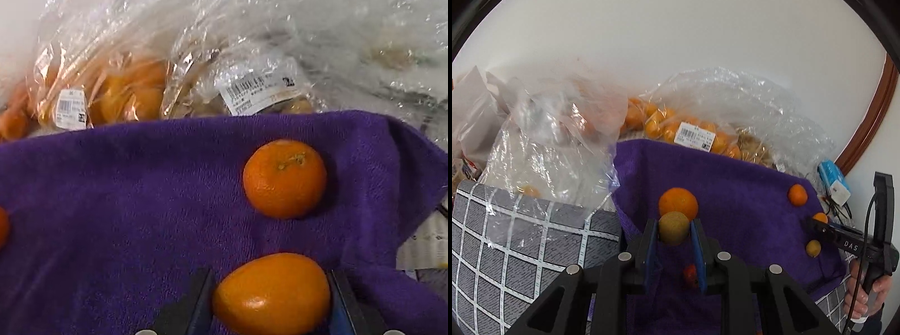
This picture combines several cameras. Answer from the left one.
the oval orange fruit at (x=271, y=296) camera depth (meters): 0.094
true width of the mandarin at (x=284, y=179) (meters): 0.042
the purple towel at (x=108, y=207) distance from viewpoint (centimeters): 18.8
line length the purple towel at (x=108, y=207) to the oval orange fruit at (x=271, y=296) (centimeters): 14.2
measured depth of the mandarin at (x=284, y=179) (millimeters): 148
